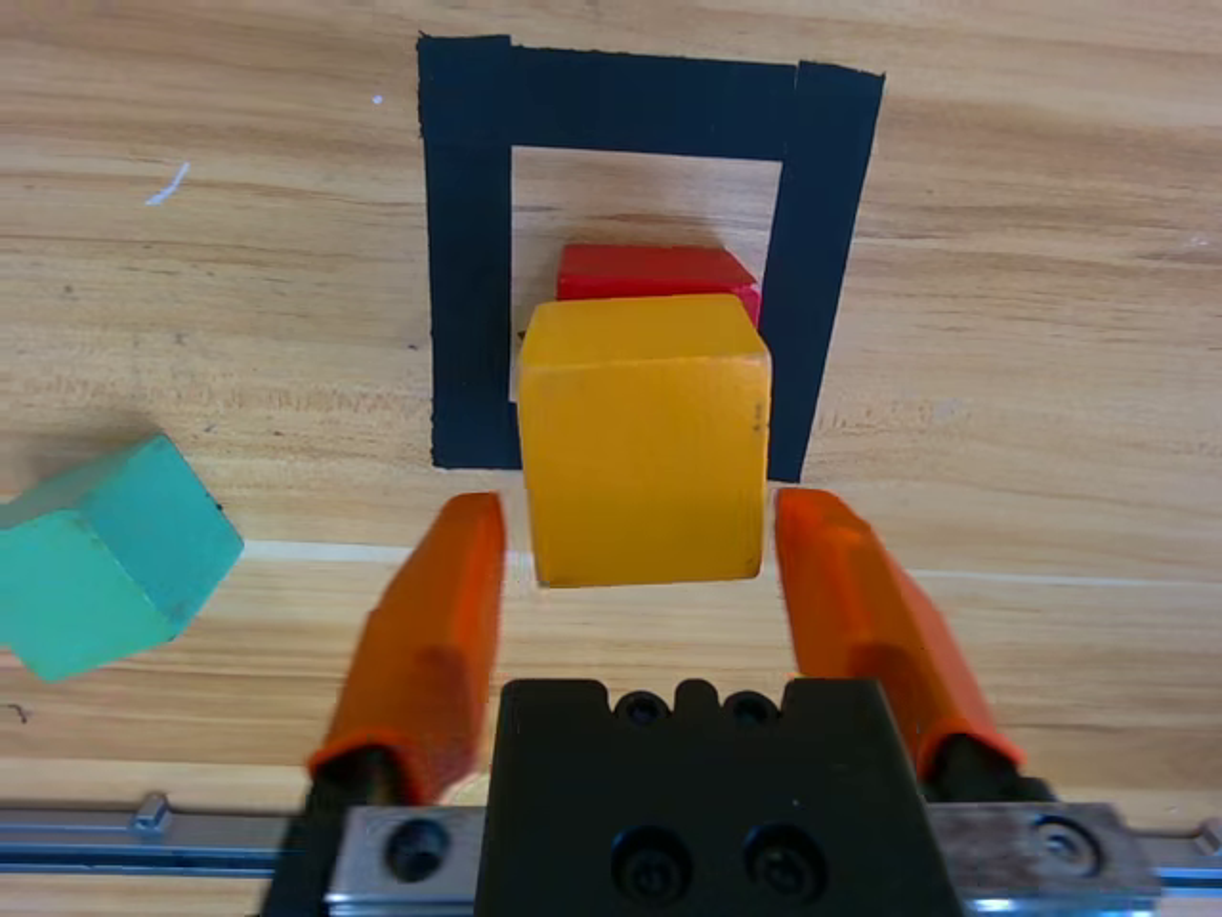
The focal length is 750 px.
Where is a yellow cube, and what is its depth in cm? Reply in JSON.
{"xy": [642, 392], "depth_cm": 11.0}
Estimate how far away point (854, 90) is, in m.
0.17
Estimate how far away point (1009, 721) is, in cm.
25.6
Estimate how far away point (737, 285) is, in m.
0.15
